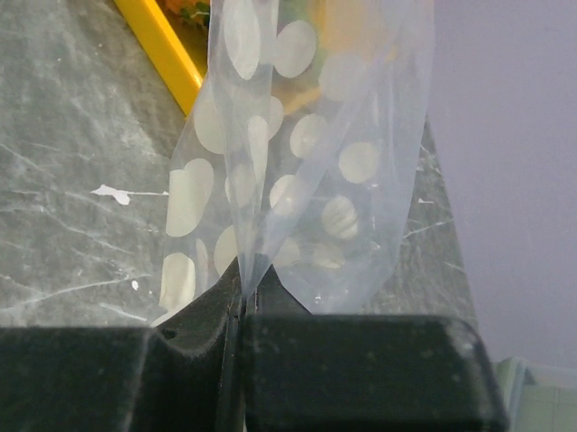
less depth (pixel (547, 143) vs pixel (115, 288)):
pixel (115, 288)
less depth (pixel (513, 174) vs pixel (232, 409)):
pixel (232, 409)
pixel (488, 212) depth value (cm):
67
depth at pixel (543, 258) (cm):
61
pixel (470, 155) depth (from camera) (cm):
70
